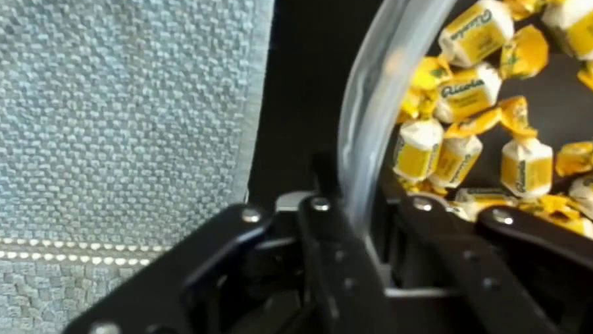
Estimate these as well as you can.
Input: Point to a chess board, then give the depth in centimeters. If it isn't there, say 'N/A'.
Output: N/A
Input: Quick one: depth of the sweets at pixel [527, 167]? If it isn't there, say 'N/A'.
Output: 18.9cm
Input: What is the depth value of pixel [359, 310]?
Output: 8.3cm
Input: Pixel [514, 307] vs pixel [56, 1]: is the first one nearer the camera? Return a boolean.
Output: true
